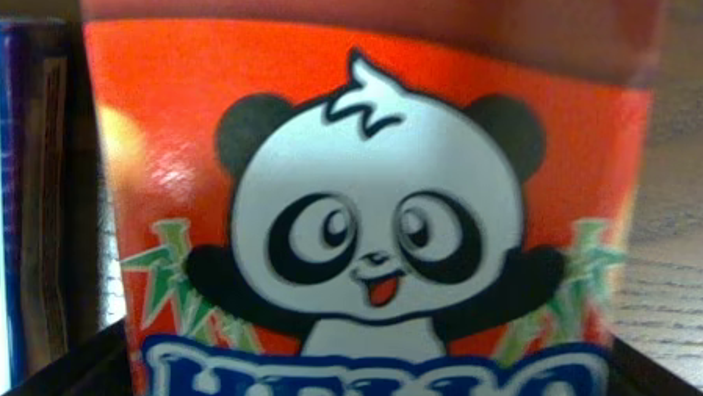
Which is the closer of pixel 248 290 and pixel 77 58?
pixel 248 290

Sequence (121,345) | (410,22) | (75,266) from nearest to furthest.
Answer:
(410,22) → (121,345) → (75,266)

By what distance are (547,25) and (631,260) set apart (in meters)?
0.080

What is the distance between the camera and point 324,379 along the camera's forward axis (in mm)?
57

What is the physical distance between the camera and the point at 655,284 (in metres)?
0.114

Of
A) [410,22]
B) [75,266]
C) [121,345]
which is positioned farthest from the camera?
[75,266]

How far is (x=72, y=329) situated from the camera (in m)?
0.106

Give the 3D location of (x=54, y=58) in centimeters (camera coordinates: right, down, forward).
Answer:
(-5.0, -2.4, 8.3)

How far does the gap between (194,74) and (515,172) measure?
1.35 inches

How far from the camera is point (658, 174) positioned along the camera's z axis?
0.346ft

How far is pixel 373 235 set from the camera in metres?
0.054

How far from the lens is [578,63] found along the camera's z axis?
51 millimetres

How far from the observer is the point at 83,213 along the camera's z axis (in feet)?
0.323

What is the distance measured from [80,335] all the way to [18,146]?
0.161ft

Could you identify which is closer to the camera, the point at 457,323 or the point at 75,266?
the point at 457,323

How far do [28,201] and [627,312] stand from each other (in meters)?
0.121

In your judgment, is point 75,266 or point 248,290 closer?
point 248,290

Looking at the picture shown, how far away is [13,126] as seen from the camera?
0.241ft

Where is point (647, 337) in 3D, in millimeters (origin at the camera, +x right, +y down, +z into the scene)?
(67, 31, 118)

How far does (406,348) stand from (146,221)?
1.23 inches

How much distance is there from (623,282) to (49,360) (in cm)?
11.6

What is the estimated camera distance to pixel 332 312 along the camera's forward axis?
0.056 metres

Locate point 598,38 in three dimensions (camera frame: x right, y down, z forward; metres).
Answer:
(0.025, -0.016, 0.051)
